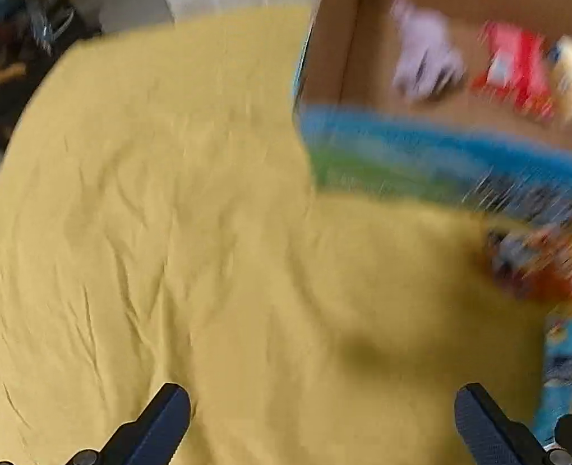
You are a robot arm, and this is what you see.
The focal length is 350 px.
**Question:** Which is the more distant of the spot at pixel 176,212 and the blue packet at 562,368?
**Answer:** the spot at pixel 176,212

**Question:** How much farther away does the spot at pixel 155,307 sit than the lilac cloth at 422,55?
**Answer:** 0.035 metres

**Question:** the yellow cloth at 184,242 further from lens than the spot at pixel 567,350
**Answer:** yes

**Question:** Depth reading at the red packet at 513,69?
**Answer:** 0.232 metres

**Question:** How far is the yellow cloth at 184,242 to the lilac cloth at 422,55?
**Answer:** 0.239 metres

